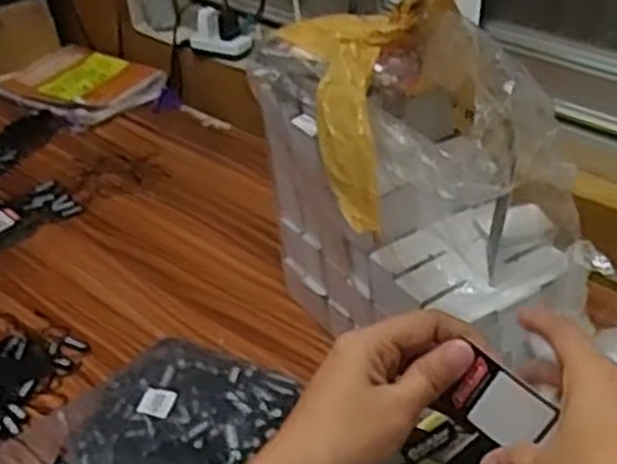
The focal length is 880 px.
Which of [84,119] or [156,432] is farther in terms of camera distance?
[84,119]

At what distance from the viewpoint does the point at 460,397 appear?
39.5 cm

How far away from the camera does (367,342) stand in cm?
37.8

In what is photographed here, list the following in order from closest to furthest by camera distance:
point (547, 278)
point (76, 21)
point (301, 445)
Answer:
point (301, 445), point (547, 278), point (76, 21)

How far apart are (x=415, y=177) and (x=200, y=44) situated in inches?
27.09

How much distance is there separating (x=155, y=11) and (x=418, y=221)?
70.8 centimetres

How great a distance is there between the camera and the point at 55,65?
4.386ft

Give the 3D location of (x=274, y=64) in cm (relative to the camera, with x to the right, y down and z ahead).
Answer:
(-2.2, -11.8, 64.9)

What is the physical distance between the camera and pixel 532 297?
0.60m

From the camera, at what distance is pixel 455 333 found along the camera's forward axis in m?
0.38

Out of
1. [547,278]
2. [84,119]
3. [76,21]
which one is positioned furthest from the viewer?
[76,21]

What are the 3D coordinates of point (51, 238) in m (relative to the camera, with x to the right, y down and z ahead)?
(-0.263, 0.010, 0.970)

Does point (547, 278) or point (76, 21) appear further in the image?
point (76, 21)

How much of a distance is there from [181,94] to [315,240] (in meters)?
0.54

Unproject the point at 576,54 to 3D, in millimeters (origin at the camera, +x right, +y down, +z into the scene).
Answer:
(255, -169, 828)

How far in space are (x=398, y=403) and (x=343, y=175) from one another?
0.25m

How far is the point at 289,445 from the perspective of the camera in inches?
13.92

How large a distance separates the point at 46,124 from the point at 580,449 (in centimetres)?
101.6

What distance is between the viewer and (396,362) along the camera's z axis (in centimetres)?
38.1

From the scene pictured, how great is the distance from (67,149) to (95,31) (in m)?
0.26

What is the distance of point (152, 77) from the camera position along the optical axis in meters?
1.28

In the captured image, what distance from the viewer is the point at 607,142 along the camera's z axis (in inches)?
31.98
